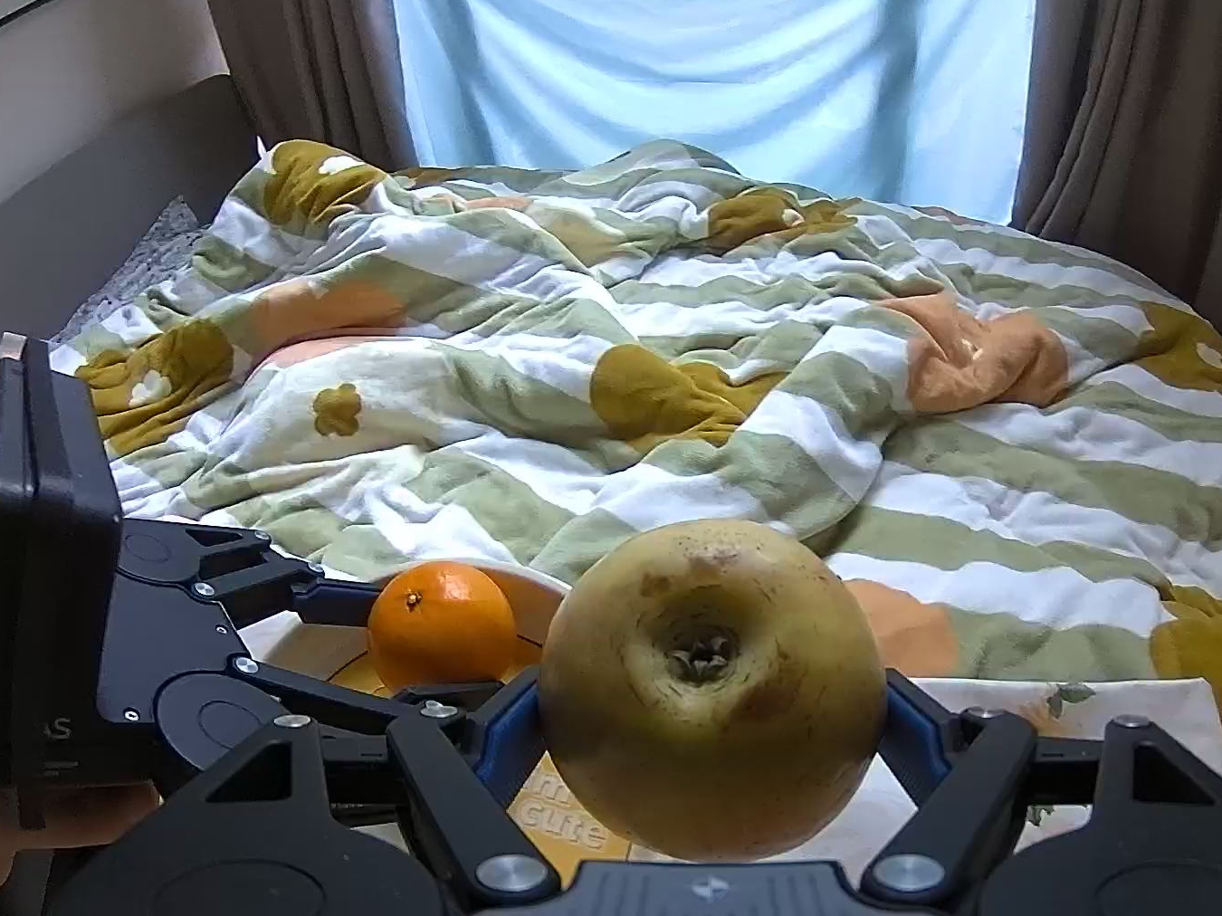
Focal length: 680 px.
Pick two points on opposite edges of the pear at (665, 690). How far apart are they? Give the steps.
Physical size ≈ 6.0 cm
Edge pixels: (539, 690), (884, 690)
Size in pixels = 884 - 539 = 345 px
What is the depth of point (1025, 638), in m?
0.428
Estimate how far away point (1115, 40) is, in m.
0.706
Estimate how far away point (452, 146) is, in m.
1.318
